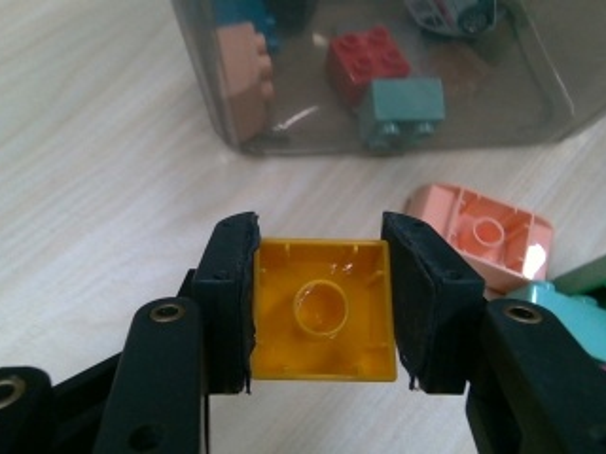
**Question:** Is the spot at (57,101) less than 0.5 meters away from where the picture was taken?
A. Yes B. No
**Answer:** A.

**Question:** What is the depth value of the spot at (339,419)?
A. 0.059 meters B. 0.098 meters C. 0.163 meters D. 0.035 meters
**Answer:** C.

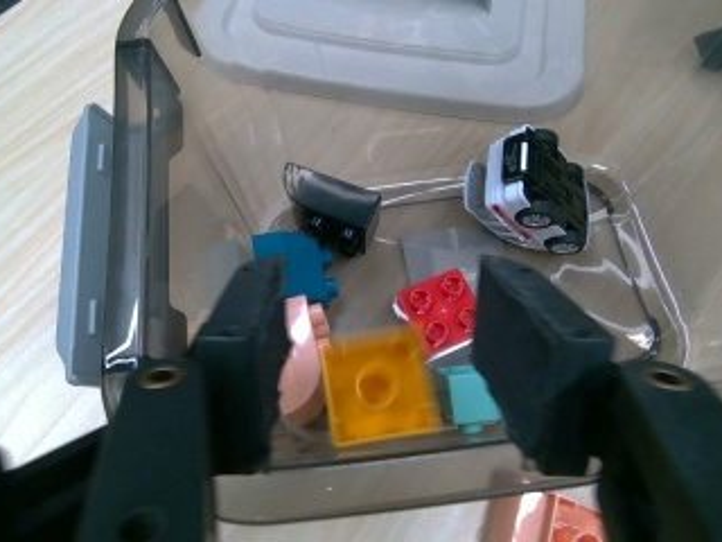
**Question:** Is the spot at (373,123) less than 0.6 meters away from where the picture was taken?
A. Yes B. No
**Answer:** A.

**Question:** What is the depth value of the toy car at pixel (531,190)?
A. 0.206 meters B. 0.138 meters
**Answer:** A.

